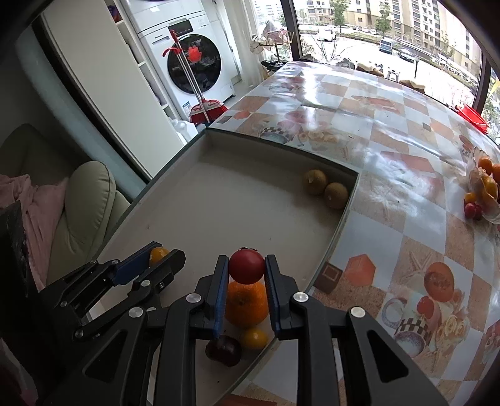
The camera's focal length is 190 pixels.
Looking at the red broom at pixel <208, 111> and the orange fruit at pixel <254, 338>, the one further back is the red broom.
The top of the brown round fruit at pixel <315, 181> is 27 mm above the tabletop.
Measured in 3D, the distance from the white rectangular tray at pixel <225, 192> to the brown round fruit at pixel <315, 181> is 102 mm.
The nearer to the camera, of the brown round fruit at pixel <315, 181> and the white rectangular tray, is the brown round fruit.
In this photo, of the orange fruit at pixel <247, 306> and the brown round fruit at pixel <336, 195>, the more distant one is the brown round fruit.
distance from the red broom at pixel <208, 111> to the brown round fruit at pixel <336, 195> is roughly 1195 mm
